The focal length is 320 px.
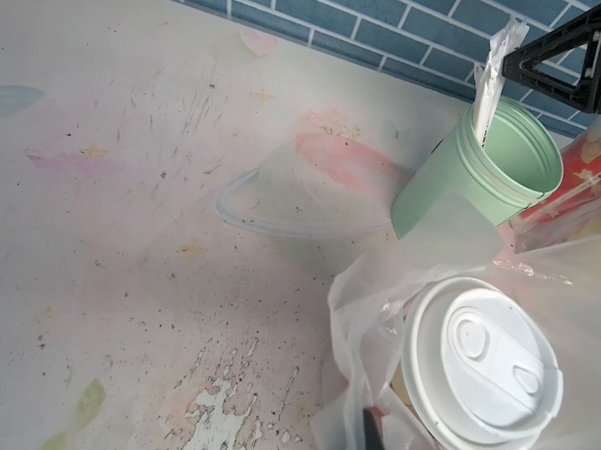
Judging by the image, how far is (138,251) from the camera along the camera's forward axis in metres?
0.327

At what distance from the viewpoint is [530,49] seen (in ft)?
0.761

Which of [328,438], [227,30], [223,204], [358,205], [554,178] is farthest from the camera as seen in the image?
[227,30]

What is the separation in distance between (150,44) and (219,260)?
0.894ft

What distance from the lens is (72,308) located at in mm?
299

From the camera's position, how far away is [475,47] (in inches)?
19.61

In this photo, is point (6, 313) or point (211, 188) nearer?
point (6, 313)

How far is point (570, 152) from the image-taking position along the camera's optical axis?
334 millimetres

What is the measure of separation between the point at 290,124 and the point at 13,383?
1.101 feet

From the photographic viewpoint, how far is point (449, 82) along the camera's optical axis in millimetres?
560

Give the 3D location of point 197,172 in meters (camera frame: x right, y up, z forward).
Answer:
(-0.105, 0.052, 0.372)

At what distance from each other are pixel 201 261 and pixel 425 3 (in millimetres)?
445

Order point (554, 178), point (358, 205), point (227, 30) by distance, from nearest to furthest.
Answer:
point (554, 178) < point (358, 205) < point (227, 30)

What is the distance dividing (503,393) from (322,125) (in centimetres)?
37.2

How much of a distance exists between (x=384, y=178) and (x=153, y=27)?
0.335 meters

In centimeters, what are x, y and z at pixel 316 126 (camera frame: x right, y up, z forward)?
(2.4, 12.1, 43.5)

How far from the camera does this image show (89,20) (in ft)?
1.402

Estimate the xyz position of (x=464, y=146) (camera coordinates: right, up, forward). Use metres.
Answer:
(0.150, 0.066, 0.275)

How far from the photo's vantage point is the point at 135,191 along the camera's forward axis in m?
0.349

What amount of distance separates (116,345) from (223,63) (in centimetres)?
32.5

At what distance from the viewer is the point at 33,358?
0.280m

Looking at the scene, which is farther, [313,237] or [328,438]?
[313,237]

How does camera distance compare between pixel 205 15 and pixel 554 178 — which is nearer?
pixel 554 178
